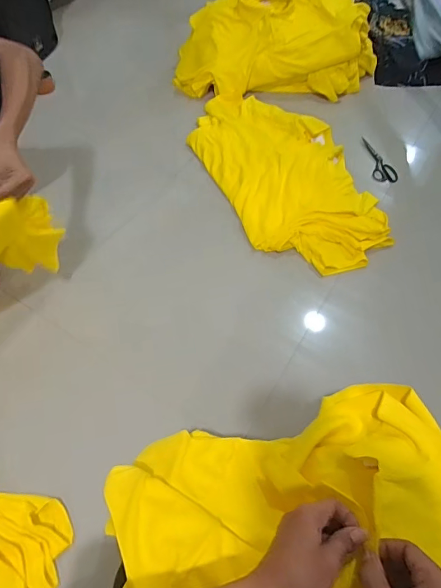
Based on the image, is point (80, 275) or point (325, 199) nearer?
point (80, 275)

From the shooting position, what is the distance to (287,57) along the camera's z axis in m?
1.359

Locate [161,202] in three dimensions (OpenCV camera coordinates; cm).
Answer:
(-17.5, -27.1, 117.6)

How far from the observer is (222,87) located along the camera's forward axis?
1409mm

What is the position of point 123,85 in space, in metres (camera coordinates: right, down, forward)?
(-0.375, -0.809, 1.539)

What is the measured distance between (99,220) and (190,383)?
1.802 ft

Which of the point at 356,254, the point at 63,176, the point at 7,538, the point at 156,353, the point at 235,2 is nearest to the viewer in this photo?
the point at 7,538

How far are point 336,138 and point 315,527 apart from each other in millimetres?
1280

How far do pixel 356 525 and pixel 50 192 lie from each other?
3.694 feet

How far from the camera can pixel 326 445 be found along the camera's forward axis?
54.6cm

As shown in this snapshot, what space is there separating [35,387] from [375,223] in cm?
98.1

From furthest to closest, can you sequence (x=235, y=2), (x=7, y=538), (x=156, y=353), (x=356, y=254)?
(x=235, y=2) > (x=356, y=254) > (x=156, y=353) > (x=7, y=538)

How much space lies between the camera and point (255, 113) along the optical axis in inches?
52.46

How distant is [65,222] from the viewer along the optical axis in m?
1.112

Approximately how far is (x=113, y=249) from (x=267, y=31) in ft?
3.059

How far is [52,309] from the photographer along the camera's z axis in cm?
98.0

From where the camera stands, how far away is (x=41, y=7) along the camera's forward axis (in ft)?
4.802

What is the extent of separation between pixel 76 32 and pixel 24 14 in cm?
26.7

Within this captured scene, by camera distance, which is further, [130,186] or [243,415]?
[130,186]

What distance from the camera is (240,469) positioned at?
1.940 ft

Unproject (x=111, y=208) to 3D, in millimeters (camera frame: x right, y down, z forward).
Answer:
(-321, -251, 1164)

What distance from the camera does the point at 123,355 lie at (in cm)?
94.1

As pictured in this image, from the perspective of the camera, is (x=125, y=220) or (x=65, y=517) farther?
(x=125, y=220)
